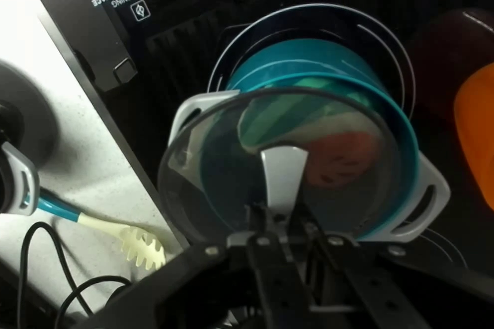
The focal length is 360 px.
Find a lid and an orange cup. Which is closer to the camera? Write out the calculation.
Lid: at (314, 120), depth ≈ 14.5 cm
Orange cup: at (491, 95), depth ≈ 19.2 cm
Compare the depths: 14.5 < 19.2
Answer: lid
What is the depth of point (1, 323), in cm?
40.6
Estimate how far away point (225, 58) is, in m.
0.248
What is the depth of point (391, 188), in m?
0.165
